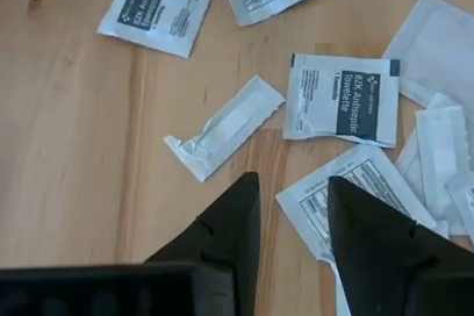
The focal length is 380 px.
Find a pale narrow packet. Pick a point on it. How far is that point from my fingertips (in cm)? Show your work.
Where the fingertips would meet: at (298, 191), depth ~ 11.0 cm
Pale narrow packet: at (205, 151), depth ~ 19.4 cm
Forward = object depth - fingertip depth = 19.4 - 11.0 = 8.4 cm
Right of the fingertips ~ -4.0 cm
Down from the fingertips ~ -0.5 cm
Straight-line distance = sqrt(forward**2 + right**2 + down**2) = sqrt(8.4**2 + (-4.0)**2 + (-0.5)**2) = 9.3 cm
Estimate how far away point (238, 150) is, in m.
0.193
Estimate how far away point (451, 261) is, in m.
0.060
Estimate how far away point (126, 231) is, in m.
0.187
